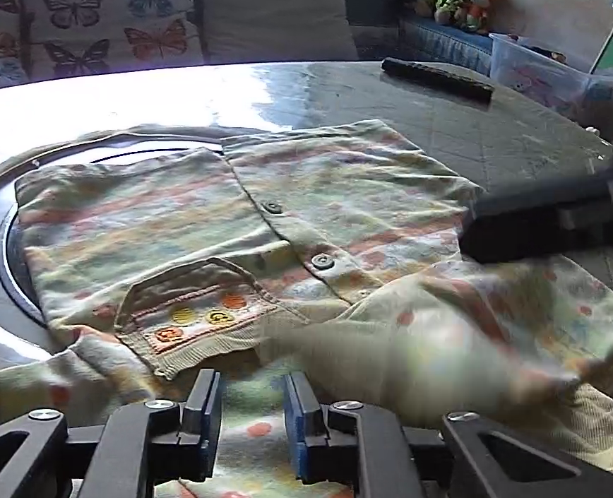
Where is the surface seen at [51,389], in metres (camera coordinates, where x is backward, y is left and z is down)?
(-0.191, 0.103, 0.058)

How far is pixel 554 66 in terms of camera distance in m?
1.507

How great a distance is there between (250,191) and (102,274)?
13.1 centimetres

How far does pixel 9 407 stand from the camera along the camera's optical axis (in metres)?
0.183

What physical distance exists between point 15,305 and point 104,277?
0.176 feet

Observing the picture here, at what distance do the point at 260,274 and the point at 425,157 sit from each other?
0.703 ft

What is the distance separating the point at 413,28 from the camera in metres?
2.119

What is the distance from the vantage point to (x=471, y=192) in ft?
1.307

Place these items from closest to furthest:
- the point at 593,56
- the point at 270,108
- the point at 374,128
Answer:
the point at 374,128, the point at 270,108, the point at 593,56

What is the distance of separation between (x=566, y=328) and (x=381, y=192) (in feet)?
0.570

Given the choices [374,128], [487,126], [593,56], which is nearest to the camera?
[374,128]

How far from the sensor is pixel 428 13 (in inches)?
83.01

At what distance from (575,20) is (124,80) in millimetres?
1755

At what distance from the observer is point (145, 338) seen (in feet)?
0.789

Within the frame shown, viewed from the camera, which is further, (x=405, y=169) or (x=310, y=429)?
(x=405, y=169)

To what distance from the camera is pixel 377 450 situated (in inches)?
3.46

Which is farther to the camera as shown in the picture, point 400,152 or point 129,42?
point 129,42

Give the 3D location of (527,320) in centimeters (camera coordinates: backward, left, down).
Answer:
(-26.8, -12.1, 3.8)

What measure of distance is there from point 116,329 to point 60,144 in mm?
242

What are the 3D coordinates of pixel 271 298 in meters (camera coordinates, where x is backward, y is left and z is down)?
(-0.280, 0.018, 0.026)

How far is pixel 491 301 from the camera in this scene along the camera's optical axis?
25.5cm

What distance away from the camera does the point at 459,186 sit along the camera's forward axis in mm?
403

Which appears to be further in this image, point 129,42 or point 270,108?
point 129,42
